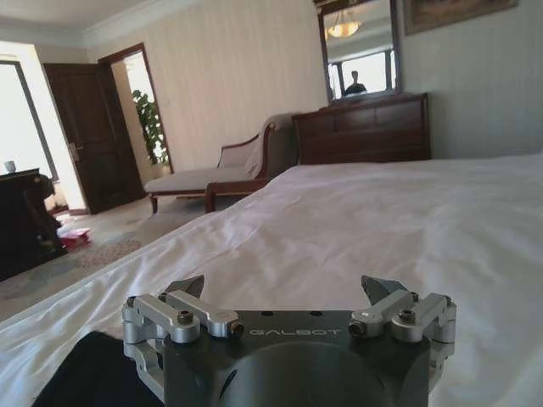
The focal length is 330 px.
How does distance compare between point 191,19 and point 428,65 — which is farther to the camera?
point 191,19

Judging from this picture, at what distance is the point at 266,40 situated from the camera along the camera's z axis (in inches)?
137.04

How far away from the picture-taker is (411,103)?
2.605m

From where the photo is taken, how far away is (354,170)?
4.297 ft

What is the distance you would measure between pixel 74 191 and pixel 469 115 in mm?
4784

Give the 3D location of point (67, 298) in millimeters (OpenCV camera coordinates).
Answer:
(-402, 185, 663)

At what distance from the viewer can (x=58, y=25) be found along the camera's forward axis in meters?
4.219

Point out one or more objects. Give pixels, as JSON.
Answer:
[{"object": "black clothes", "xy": [94, 373]}]

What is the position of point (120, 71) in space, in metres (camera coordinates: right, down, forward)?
(-2.126, -1.957, 4.784)

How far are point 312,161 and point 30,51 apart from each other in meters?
3.855

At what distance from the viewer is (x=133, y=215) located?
13.558ft

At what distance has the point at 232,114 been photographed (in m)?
3.949

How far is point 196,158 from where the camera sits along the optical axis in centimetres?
440.4

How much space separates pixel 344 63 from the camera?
10.339 feet

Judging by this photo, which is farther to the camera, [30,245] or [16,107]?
[16,107]

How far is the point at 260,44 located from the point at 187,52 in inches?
40.03

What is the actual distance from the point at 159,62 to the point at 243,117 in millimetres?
1381

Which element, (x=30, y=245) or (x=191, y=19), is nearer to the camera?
(x=30, y=245)
